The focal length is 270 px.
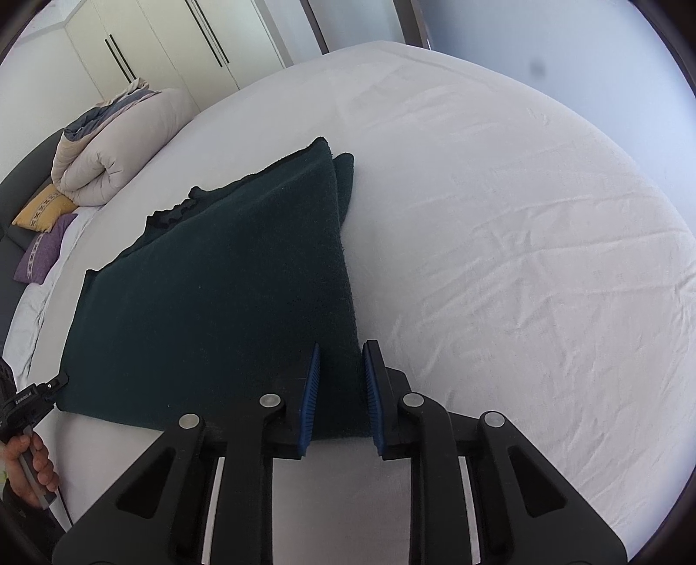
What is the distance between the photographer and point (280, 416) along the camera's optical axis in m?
0.072

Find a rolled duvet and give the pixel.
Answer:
(118, 148)

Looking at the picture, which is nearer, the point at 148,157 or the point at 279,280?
the point at 279,280

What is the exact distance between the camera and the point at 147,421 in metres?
0.147

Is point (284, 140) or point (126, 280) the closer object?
point (126, 280)

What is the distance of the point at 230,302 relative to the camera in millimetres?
170

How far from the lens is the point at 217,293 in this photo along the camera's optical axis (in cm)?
17.9

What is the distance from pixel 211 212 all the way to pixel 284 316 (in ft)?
0.560

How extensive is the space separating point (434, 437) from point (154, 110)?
139.7cm

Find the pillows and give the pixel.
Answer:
(44, 226)

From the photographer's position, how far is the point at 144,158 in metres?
0.809

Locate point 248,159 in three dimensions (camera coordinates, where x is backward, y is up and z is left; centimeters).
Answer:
(-35.8, 18.3, 14.3)

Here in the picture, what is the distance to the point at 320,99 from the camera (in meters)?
0.429

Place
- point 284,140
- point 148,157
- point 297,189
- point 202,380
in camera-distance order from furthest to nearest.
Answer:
1. point 148,157
2. point 284,140
3. point 297,189
4. point 202,380

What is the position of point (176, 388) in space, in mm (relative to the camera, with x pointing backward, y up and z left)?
(-154, -77, 119)

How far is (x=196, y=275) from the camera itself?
0.198 meters

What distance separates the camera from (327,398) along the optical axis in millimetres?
118

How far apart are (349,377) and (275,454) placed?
6.1 cm

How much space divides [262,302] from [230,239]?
0.073 meters
